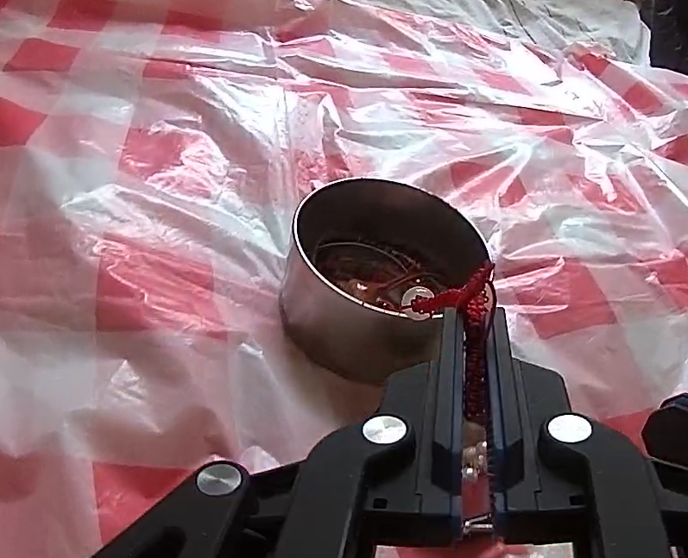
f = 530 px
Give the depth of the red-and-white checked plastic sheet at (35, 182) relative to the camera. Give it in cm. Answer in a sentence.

The picture puts the red-and-white checked plastic sheet at (35, 182) at a depth of 23.4 cm.

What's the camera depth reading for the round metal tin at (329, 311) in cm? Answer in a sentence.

The range from the camera to the round metal tin at (329, 311) is 22.9 cm.

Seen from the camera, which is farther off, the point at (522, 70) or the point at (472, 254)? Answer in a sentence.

When the point at (522, 70) and the point at (472, 254) are compared by camera distance, the farther is the point at (522, 70).

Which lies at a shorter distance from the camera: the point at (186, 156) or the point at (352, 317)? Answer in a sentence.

Of the point at (186, 156) and the point at (352, 317), nearest the camera position is the point at (352, 317).

